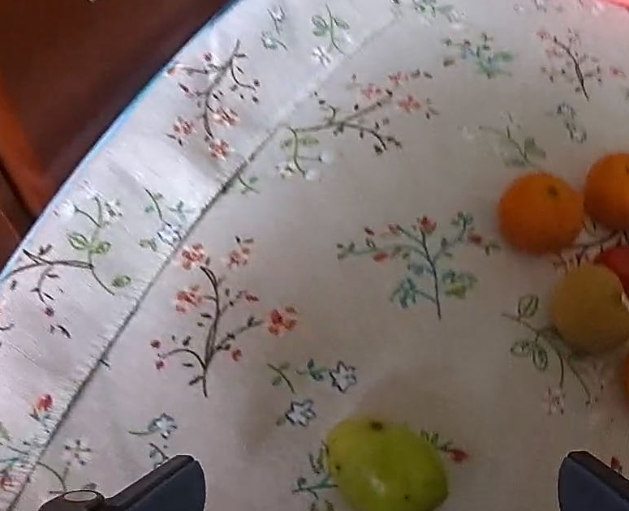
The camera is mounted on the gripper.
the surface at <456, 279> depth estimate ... 21.5 cm.
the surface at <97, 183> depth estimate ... 22.2 cm.
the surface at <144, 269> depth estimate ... 22.4 cm.
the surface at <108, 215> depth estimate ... 22.2 cm.
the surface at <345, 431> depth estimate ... 16.4 cm.
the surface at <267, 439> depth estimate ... 18.7 cm.
